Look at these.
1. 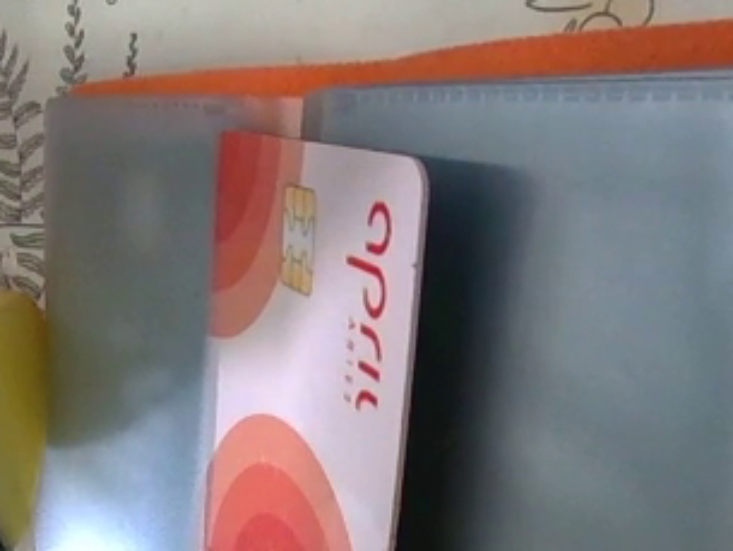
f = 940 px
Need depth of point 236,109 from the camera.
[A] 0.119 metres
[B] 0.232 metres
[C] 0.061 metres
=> [A] 0.119 metres
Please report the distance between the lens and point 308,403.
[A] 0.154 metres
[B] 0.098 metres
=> [B] 0.098 metres
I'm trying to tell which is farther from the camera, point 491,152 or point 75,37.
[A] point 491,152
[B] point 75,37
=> [B] point 75,37
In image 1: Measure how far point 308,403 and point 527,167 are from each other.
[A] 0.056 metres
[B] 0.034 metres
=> [B] 0.034 metres
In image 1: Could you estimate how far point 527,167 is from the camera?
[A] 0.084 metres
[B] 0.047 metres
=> [A] 0.084 metres
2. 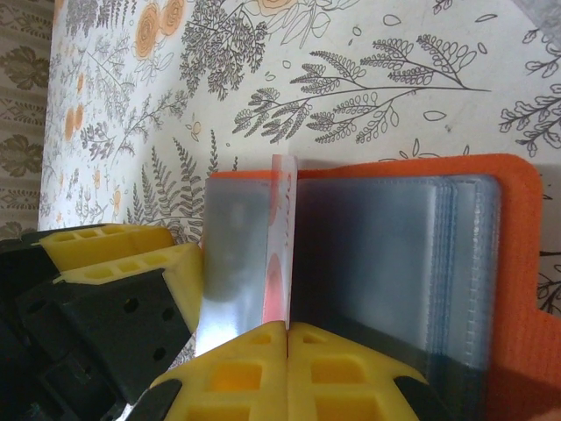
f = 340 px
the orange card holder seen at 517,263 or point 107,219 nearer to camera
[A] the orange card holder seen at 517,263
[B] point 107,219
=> [A] the orange card holder seen at 517,263
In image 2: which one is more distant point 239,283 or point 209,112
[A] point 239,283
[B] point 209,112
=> [B] point 209,112
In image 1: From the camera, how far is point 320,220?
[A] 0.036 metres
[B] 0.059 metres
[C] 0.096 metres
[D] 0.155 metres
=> [C] 0.096 metres
